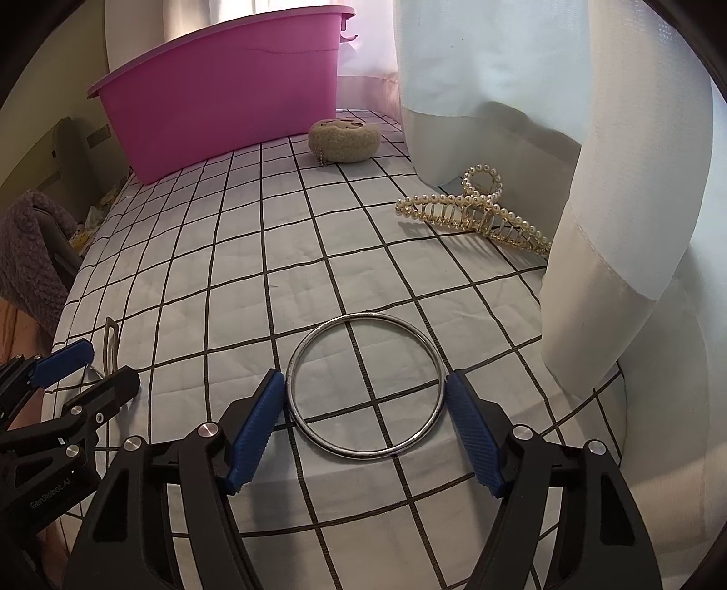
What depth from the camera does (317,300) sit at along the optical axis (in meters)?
0.149

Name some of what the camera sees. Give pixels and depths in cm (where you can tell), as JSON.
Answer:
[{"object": "white curtain", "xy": [590, 159]}, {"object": "beige fuzzy pouch", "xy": [343, 140], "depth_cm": 22.1}, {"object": "silver bangle", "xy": [365, 386]}]

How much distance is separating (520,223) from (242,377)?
18.5 centimetres

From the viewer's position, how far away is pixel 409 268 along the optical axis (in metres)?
0.163

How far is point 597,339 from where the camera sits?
0.282 ft

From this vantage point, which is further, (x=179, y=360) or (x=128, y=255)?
(x=128, y=255)

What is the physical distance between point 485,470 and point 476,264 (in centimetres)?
12.9

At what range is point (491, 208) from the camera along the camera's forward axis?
0.527 feet

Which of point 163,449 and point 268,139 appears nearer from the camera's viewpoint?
point 163,449

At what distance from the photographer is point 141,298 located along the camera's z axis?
0.151 m

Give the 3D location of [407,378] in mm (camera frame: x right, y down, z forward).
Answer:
(19, 31, 122)

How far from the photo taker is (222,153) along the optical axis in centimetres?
29.3

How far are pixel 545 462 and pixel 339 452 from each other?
0.252ft

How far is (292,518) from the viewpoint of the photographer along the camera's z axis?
0.274ft

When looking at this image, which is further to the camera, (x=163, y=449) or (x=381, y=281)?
(x=381, y=281)

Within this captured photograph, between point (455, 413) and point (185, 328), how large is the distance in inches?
5.80

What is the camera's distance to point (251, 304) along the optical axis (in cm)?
14.7

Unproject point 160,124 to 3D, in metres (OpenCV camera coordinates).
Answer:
(-0.251, -0.226, 0.213)
